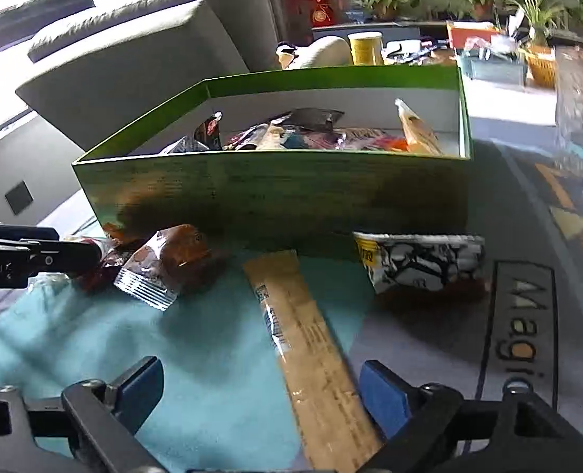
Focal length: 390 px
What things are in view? In view are a green box holding assorted packets, several loose packets on the table, dark gripper parts, a grey cushion-like object and some plants.
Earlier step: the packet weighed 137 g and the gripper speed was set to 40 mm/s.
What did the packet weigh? The packet weighed 137 g.
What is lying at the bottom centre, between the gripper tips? It is a long, narrow tan stick packet.
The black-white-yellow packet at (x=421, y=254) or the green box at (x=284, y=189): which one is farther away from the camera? The green box.
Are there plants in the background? Yes, there are green plants in the background.
